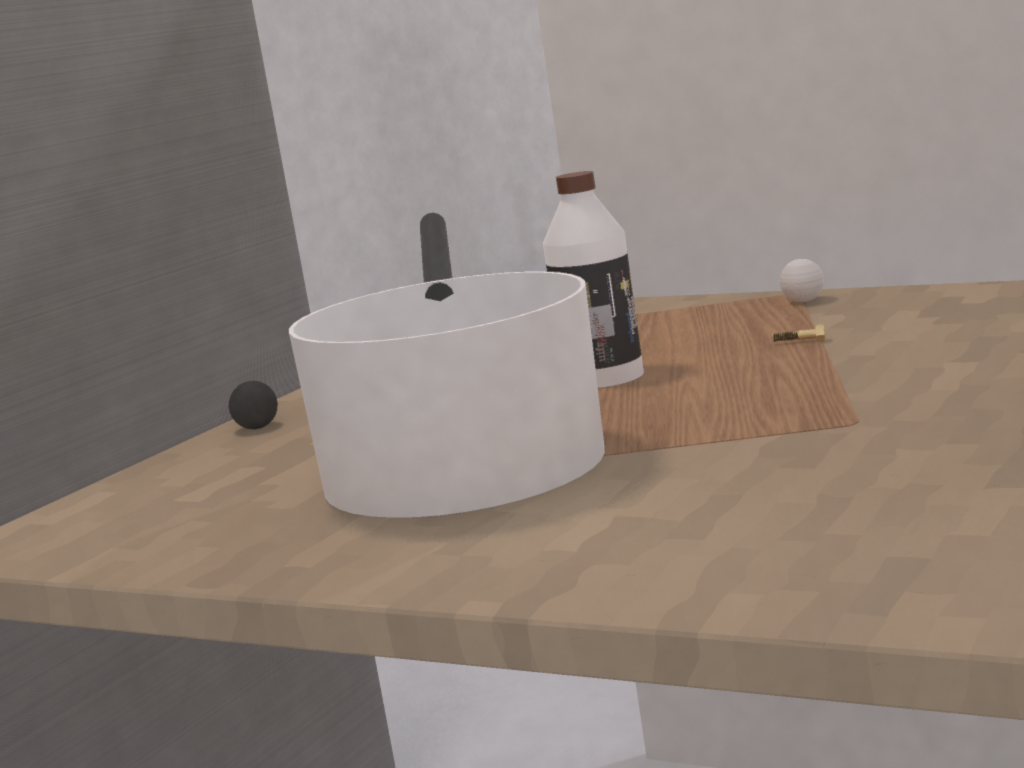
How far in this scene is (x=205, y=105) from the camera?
5.384 ft

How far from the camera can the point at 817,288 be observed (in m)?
1.39

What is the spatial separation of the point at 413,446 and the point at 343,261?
14.184 ft

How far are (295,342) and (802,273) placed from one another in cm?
56.5

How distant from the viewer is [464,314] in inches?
44.42

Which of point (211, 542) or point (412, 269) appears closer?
point (211, 542)

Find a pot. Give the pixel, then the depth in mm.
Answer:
(450, 389), 942 mm

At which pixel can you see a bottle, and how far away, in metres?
[604,272], 1.197 metres

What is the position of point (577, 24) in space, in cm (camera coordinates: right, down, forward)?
(7.5, -41.2, 176.5)

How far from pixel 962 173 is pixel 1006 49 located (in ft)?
0.43

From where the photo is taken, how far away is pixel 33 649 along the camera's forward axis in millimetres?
1432

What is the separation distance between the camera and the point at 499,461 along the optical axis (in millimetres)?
958

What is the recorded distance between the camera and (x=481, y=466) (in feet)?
3.14

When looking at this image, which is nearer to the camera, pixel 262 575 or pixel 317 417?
pixel 262 575

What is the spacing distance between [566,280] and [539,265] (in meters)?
4.93

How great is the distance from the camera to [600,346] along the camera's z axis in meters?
1.21

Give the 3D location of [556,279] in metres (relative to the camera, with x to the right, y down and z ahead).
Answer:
(0.031, -0.073, 1.079)

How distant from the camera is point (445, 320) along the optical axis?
1130 mm

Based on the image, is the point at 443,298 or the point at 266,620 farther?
the point at 443,298
